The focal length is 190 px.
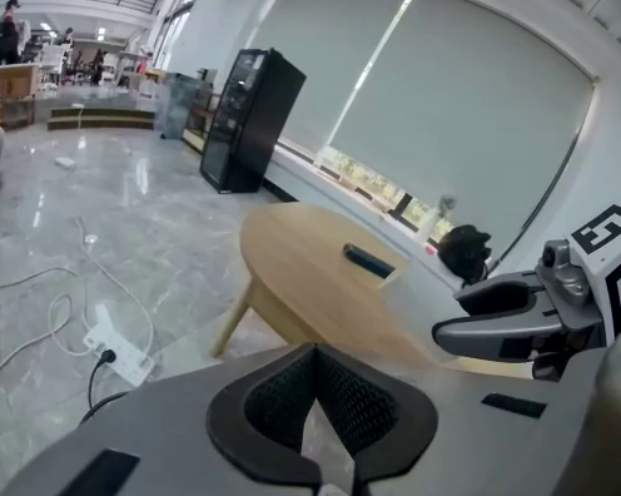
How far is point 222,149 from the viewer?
1198 mm

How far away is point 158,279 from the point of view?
1.933ft

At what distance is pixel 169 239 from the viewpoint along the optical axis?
2.484 feet

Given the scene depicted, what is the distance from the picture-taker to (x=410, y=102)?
3.751 feet

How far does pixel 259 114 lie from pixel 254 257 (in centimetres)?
126.2

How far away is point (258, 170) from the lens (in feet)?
4.749

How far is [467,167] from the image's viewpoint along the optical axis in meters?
1.083

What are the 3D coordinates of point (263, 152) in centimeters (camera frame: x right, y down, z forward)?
(-36.1, -74.0, 135.0)

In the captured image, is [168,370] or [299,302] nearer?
[299,302]

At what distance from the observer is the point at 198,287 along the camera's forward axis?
2.164ft

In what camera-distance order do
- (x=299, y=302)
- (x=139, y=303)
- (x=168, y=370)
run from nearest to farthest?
(x=299, y=302)
(x=168, y=370)
(x=139, y=303)

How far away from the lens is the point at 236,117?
42.23 inches

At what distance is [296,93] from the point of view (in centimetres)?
117.2

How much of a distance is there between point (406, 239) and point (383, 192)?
0.474 m

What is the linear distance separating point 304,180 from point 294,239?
131.1 centimetres

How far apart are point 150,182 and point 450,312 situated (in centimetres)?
155.7

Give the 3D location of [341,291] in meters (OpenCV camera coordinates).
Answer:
(0.049, 0.070, 0.298)

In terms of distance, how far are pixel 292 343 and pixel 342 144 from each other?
1.631 m

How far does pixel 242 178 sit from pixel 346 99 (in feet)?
3.652

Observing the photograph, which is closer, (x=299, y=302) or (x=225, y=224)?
(x=299, y=302)

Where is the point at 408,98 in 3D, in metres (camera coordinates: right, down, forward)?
(0.755, -1.154, 1.138)

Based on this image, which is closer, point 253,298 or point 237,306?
point 253,298

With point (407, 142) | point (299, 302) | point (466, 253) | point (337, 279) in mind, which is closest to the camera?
point (299, 302)
